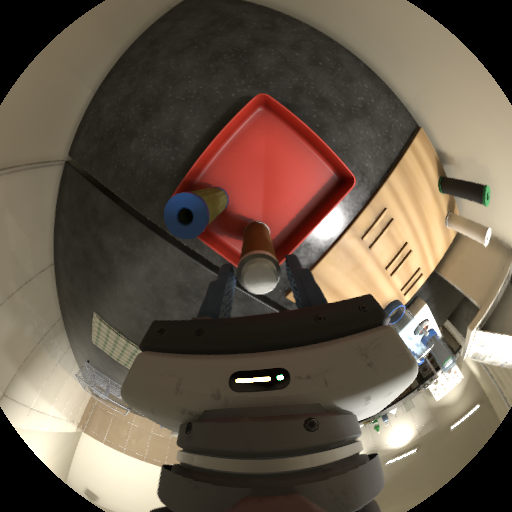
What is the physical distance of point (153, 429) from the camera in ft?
4.640

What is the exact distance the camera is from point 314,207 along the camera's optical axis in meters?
0.246

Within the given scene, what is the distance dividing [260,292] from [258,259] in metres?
0.028

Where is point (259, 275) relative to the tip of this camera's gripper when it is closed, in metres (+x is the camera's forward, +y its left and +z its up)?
(-0.024, 0.001, -0.004)

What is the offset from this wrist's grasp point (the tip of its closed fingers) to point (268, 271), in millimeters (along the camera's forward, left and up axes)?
(-25, -6, -1)

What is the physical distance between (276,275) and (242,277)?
0.027 m

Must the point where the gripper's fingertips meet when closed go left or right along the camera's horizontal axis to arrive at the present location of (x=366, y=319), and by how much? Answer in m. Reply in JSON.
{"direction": "right", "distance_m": 0.041}

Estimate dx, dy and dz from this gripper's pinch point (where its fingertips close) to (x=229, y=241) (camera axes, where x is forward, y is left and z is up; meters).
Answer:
(0.104, 0.043, 0.033)

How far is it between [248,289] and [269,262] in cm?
2.8

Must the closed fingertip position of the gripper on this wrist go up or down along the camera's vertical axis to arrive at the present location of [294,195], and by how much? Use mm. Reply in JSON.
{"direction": "up", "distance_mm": 97}

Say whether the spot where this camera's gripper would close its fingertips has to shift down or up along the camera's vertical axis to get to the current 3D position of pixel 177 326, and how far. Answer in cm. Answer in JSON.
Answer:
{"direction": "down", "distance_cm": 2.1}

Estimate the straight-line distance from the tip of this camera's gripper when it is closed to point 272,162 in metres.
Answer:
0.152

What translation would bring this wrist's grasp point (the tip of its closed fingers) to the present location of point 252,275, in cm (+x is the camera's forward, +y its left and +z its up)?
(-2.4, 0.6, -0.4)

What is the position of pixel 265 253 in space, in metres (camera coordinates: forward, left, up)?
(0.145, -0.008, 0.002)

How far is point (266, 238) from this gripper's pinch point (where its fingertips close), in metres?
0.041

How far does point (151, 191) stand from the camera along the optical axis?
23.4 cm

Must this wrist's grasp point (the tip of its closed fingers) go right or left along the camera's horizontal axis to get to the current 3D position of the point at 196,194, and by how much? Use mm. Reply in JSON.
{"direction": "left", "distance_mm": 50}

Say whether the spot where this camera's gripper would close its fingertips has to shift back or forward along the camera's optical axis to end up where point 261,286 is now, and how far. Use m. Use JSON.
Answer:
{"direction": "back", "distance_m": 0.020}

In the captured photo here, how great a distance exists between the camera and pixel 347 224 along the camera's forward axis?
0.260 metres

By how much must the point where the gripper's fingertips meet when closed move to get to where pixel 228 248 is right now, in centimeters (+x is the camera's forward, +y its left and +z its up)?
(10.1, 4.4, 2.3)
